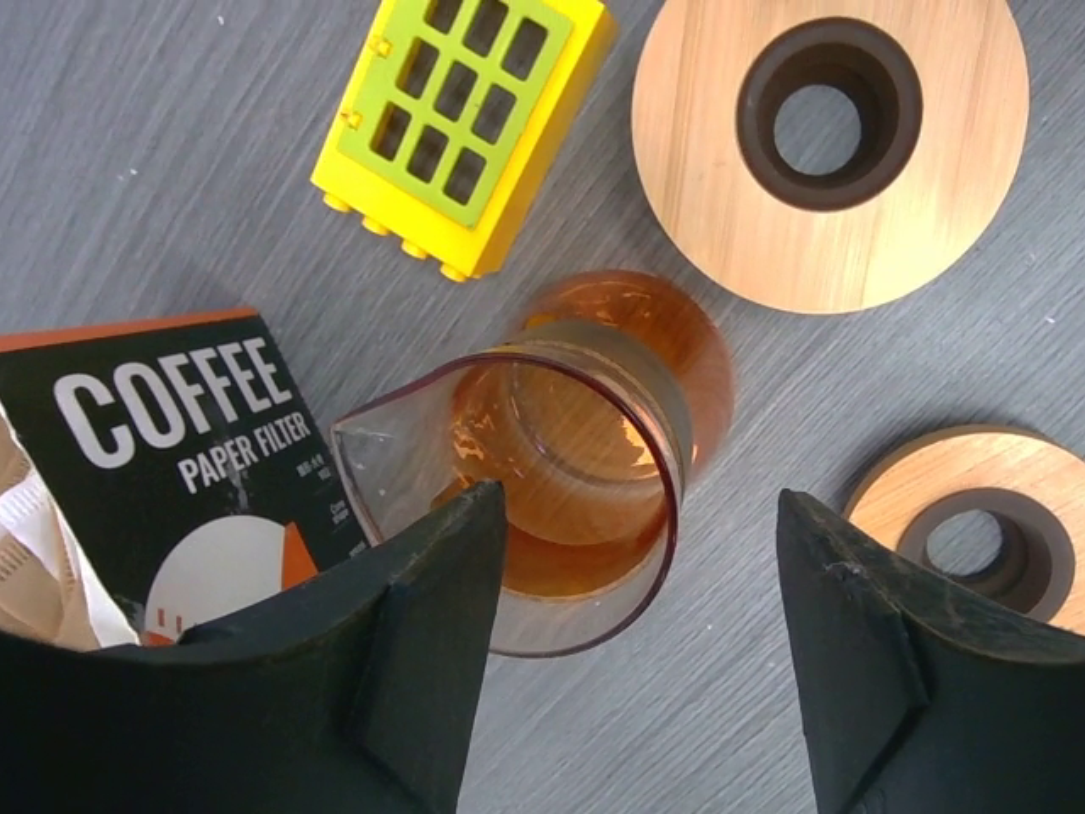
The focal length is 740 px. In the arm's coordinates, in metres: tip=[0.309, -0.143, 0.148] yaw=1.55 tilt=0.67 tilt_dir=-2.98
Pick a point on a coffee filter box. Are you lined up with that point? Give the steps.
Coffee filter box: at (139, 499)
Spot straight below the gripper: (695, 384)
Gap right in the picture ≈ -0.147 m
Gap up in the picture ≈ -0.018 m
Picture right, in the arm's axes = (cos(yaw), sin(yaw)) = (cos(1.55), sin(1.55)) = (0.021, 1.000)
Picture up, in the arm's axes = (-sin(yaw), cos(yaw)) = (-1.000, 0.021)
Move = gap right × picture right + gap up × picture up = -0.147 × (0.021, 1.000) + (-0.018) × (-1.000, 0.021) = (0.015, -0.147) m
Target = tip + move = (0.309, -0.143) + (0.015, -0.147) = (0.324, -0.290) m
Length of the move = √(0.015² + (-0.147)²) = 0.148 m
Lined up (within 0.02 m)? 0.148 ≥ 0.02, so no
